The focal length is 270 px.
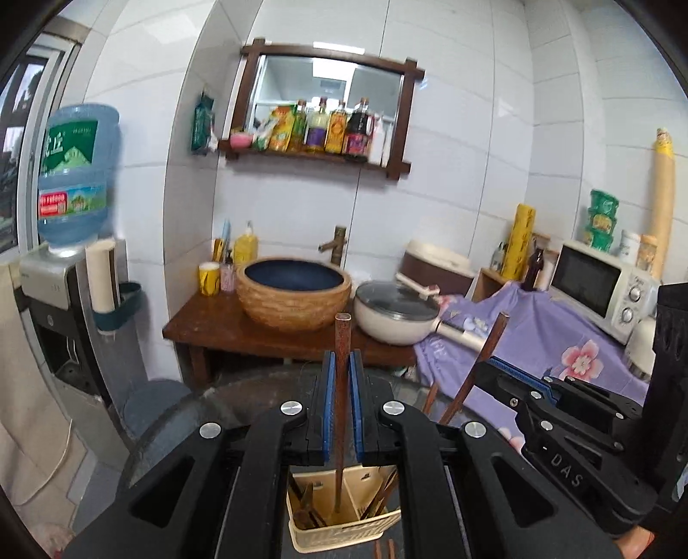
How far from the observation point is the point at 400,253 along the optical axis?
114.9 cm

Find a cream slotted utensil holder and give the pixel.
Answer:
(344, 531)

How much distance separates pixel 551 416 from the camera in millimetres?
78

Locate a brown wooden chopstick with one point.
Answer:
[343, 344]

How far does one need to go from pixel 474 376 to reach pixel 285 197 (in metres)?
1.02

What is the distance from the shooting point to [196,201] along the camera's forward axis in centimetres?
81.3

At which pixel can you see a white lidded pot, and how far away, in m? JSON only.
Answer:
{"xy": [398, 312], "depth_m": 0.761}

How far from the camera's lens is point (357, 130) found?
839mm

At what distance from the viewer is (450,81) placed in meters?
0.86

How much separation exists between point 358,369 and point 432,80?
128.9 centimetres

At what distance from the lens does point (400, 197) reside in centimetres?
105.8

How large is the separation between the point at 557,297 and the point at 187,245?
1415 millimetres

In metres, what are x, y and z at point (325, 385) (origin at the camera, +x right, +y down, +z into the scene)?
(-0.007, 0.036, 0.093)

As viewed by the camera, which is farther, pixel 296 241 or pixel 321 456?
pixel 296 241

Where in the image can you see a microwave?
(602,288)

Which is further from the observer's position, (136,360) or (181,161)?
(136,360)

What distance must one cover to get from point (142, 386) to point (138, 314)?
0.865 ft

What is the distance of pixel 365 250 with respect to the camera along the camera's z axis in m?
1.13

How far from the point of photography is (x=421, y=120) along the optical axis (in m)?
0.94

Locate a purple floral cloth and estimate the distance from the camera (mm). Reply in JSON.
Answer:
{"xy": [559, 344], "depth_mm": 663}

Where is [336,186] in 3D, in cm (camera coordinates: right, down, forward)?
(-2.9, -41.5, 101.6)

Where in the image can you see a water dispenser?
(73, 181)

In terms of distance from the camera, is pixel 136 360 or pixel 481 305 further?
pixel 481 305
